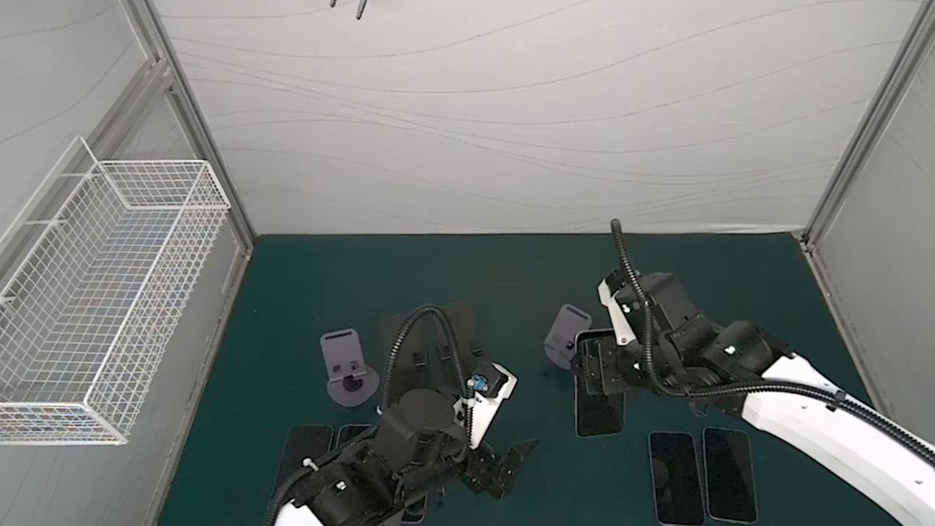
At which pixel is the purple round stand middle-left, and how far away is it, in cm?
(349, 377), 97.5 cm
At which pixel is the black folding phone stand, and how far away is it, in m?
(400, 335), 0.960 m
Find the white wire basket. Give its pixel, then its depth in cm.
(68, 329), 69.8 cm
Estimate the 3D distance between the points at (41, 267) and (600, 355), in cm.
65.0
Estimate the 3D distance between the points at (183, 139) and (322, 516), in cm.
79.3
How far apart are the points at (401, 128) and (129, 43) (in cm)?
42.3
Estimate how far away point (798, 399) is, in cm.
51.2
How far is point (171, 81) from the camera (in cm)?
95.5
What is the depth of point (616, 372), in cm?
70.4
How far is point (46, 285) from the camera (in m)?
0.688
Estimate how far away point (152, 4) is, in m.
0.895
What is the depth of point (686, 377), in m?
0.571
